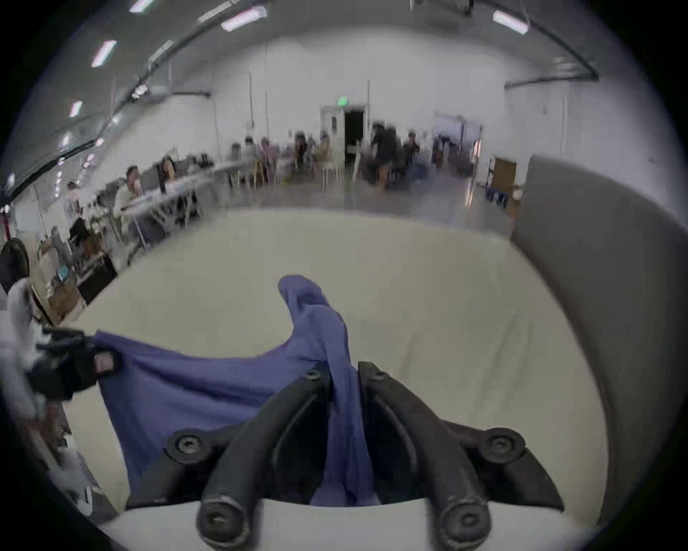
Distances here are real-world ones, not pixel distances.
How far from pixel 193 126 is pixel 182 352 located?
1022.4 cm

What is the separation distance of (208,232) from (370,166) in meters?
3.102

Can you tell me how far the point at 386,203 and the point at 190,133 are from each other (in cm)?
923.8

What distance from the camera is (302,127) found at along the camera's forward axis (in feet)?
17.897

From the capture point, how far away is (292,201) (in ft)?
10.285

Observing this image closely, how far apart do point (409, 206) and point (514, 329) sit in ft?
9.641

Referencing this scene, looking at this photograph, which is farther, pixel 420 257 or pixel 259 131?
pixel 259 131

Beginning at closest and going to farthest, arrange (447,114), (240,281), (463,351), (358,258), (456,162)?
(463,351) → (240,281) → (358,258) → (447,114) → (456,162)

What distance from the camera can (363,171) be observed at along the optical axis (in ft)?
11.004

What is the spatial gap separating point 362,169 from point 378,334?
11.729ft

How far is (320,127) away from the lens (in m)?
5.383

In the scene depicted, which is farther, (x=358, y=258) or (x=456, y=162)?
(x=456, y=162)

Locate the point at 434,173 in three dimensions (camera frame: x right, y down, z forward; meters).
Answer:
(2.631, -2.970, 5.088)

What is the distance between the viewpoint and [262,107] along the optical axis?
509.5cm

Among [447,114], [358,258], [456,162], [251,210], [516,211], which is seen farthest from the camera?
[456,162]

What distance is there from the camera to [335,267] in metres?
0.659

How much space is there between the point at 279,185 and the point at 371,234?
424.6 cm

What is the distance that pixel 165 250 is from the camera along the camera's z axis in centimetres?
80.3

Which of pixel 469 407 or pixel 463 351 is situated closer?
pixel 469 407

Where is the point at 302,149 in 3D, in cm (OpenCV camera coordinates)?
(-88.1, -268.5, 374.3)

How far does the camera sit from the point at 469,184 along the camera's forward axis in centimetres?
535.5

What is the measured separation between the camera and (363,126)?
5186mm

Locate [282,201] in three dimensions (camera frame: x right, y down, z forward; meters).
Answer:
(-1.015, -1.216, 3.127)
